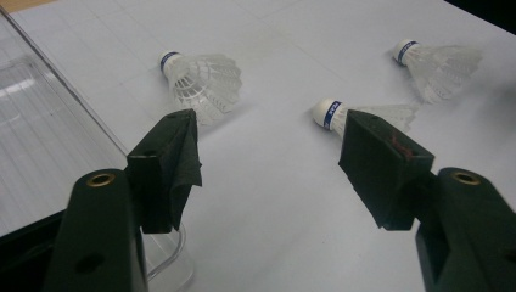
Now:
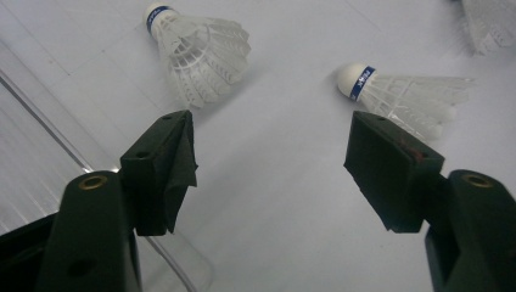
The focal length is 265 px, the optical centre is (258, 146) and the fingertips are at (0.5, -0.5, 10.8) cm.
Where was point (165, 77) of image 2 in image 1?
[170, 102]
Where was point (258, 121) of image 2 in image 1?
[247, 142]
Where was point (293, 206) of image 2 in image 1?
[277, 214]
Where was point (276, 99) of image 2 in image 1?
[262, 126]
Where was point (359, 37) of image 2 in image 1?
[330, 86]
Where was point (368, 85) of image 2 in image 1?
[337, 114]
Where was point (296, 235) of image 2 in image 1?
[279, 240]
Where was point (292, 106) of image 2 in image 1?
[276, 132]
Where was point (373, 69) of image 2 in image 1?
[340, 102]
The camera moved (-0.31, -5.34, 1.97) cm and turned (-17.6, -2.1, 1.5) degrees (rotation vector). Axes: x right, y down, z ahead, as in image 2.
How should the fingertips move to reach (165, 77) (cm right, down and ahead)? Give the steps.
Match in image 1: (170, 102)
Lens distortion: small
Without the rotation = (170, 102) rotated by (17.6, 2.1, -1.5) degrees = (170, 15)
Shift in y = 15 - 77 = -62 px
Pixels from centre = 15 - 146 = -131 px
Depth = (focal length * move down - pixels from centre * move ahead) / shift = (265 * (-5.34) - (-131) * 1.97) / (-62) = (-1415.1 - (-258.07)) / (-62) = -1157.03 / (-62) = 18.7 cm
Right of the camera = (x - centre x) * depth / focal length = (165 - 258) * 18.7 / 265 = -6.6 cm
Down from the camera = (y - centre y) * depth / focal length = (77 - 146) * 18.7 / 265 = -4.9 cm
Offset = (right, down, depth) - fingertips = (-6.6, -4.9, 18.7) - (0.5, -0.5, 10.8) = (-7.1, -4.4, 7.9) cm
Between the fingers? no
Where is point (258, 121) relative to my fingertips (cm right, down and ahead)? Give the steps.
Match in image 1: (247, 142)
Lens distortion: small
Without the rotation = (247, 142) rotated by (17.6, 2.1, -1.5) degrees = (255, 58)
Shift in y = 58 - 121 = -63 px
Pixels from centre = 58 - 146 = -88 px
Depth = (focal length * move down - pixels from centre * move ahead) / shift = (265 * (-5.34) - (-88) * 1.97) / (-63) = (-1415.1 - (-173.36)) / (-63) = -1241.74 / (-63) = 19.7 cm
Right of the camera = (x - centre x) * depth / focal length = (258 - 258) * 19.7 / 265 = 0.0 cm
Down from the camera = (y - centre y) * depth / focal length = (121 - 146) * 19.7 / 265 = -1.9 cm
Offset = (right, down, depth) - fingertips = (0.0, -1.9, 19.7) - (0.5, -0.5, 10.8) = (-0.5, -1.4, 8.9) cm
Between the fingers? no
